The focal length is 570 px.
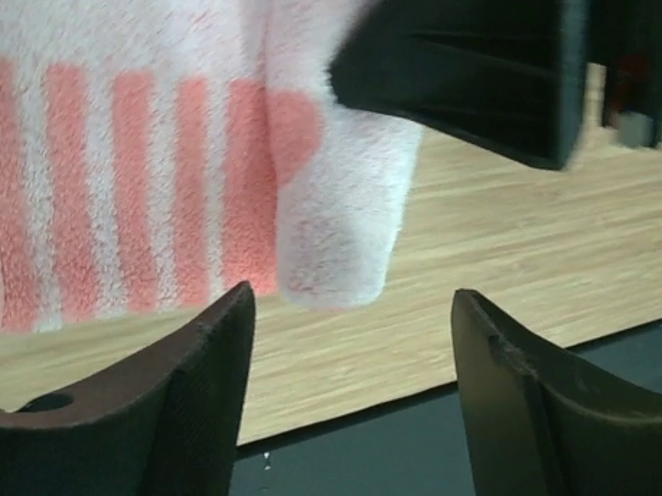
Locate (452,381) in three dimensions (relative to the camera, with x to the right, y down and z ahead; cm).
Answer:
(5.9, 6.5, 27.3)

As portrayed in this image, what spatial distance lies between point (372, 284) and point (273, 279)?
37mm

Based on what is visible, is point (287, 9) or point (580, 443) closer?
point (580, 443)

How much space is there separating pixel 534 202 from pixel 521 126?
0.415 ft

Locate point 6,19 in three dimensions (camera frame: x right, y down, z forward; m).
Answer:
(-0.086, -0.060, 0.153)

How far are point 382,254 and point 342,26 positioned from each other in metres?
0.07

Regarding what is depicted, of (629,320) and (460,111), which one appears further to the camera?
(629,320)

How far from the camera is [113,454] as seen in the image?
0.07 meters

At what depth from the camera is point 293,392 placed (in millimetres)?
244

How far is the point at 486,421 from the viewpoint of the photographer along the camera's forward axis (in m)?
0.12

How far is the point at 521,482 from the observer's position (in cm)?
9.2

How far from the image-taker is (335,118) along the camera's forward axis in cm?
17.7

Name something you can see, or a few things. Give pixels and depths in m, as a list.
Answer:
- striped towel (139, 173): 0.177 m

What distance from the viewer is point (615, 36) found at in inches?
4.61

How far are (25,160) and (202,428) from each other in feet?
0.34

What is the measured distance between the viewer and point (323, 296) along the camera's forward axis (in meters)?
0.20

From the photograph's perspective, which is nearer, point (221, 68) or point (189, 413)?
point (189, 413)

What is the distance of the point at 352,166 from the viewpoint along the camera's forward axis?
0.18 meters
